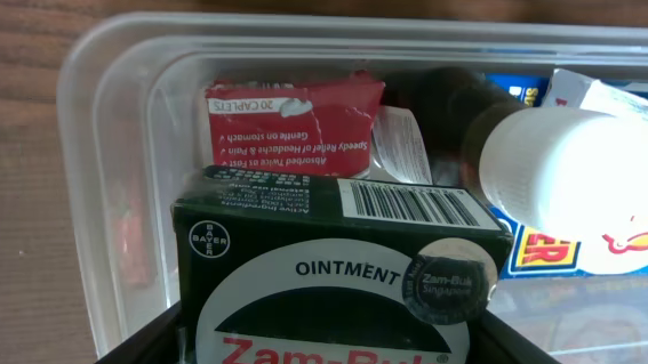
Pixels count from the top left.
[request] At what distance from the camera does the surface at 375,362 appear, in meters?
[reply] 0.074 m
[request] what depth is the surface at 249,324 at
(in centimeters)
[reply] 7.0 cm
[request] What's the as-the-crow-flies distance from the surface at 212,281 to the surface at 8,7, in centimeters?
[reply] 16.3 cm
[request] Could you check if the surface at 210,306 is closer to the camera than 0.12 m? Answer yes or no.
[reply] Yes
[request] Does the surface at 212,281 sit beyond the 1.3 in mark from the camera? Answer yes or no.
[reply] Yes
